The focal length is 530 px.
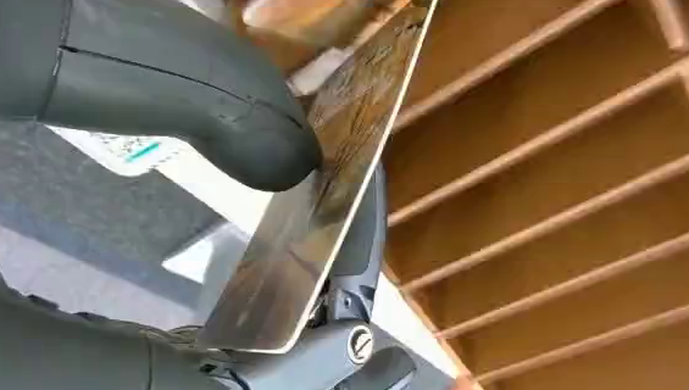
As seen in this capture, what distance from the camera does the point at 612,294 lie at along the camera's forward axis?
0.18 m

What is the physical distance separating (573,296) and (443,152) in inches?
2.86

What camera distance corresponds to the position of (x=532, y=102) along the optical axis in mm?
155

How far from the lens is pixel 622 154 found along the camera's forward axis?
0.515ft

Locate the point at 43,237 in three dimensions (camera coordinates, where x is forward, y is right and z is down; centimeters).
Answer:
(140.5, -84.0, 11.7)

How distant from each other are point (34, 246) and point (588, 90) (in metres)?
1.60

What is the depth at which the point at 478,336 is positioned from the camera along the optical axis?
195 mm

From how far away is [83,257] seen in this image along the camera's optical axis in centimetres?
150.1

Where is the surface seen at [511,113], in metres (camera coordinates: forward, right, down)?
(0.158, 0.048, -0.023)

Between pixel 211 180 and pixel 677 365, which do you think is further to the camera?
pixel 211 180

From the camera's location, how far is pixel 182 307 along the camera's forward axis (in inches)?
70.84

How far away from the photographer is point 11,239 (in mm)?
1390

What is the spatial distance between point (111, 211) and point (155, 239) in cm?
16.4

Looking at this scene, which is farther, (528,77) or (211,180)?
(211,180)

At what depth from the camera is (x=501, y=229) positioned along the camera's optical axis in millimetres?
167

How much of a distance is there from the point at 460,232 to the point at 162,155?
0.492 feet

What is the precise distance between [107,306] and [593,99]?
1849 mm

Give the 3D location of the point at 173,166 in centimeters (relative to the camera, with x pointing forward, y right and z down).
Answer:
(26.0, -8.6, -1.4)

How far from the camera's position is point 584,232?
17.6 centimetres
